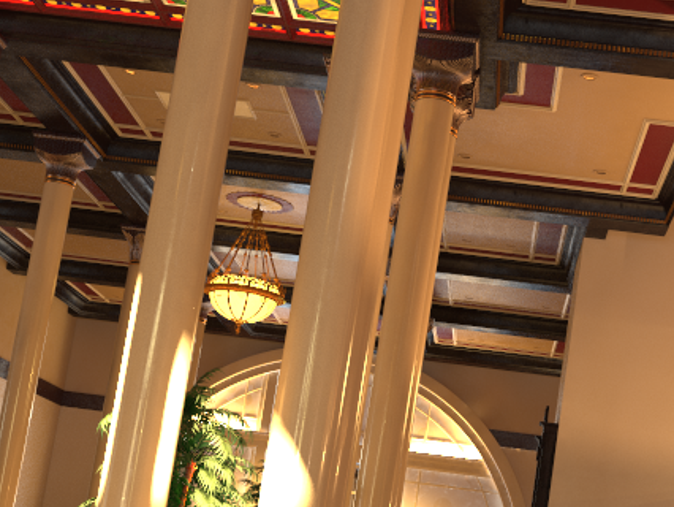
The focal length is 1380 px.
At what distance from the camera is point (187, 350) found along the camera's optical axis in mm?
7215

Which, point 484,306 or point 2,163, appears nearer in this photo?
point 2,163

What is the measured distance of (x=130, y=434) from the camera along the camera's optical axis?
702cm

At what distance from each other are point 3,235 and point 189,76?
17651 mm

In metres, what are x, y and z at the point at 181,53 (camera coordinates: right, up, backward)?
(-0.83, 1.05, -7.58)

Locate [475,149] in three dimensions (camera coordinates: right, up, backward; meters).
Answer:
(1.63, 1.19, -16.28)

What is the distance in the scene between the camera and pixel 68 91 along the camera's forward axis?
1626 cm

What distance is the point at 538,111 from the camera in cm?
1476

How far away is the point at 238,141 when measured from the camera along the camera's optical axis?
685 inches

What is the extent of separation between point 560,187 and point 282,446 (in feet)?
35.1

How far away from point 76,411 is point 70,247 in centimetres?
609

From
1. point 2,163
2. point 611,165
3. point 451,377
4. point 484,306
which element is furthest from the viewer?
point 451,377

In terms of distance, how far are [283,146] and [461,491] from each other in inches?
515

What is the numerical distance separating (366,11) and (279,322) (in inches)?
845

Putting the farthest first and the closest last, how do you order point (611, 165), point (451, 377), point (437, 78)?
point (451, 377)
point (611, 165)
point (437, 78)

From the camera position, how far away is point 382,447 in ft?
38.2

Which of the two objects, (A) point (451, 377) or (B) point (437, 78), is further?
(A) point (451, 377)

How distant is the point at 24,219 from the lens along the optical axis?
21988mm

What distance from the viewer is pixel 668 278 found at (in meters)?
17.8

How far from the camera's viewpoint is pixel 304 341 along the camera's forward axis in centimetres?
705

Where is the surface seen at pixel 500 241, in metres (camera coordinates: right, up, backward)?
(2.40, 0.16, -20.01)

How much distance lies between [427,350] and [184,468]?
67.6ft
